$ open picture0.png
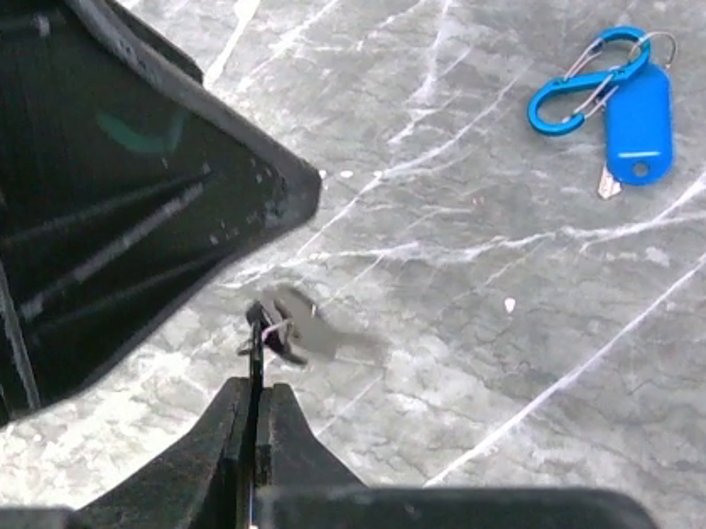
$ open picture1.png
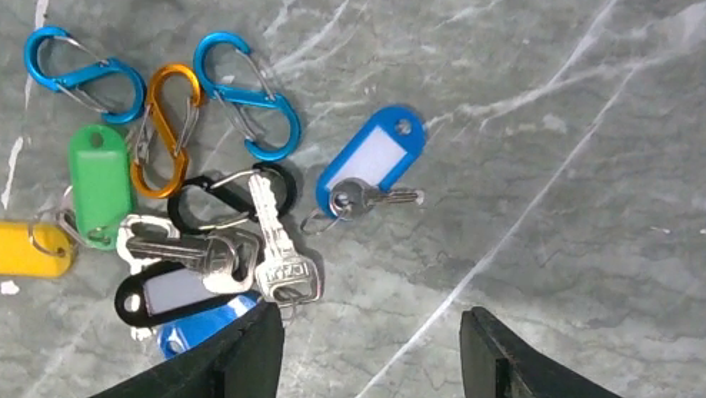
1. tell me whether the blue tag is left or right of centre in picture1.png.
Left
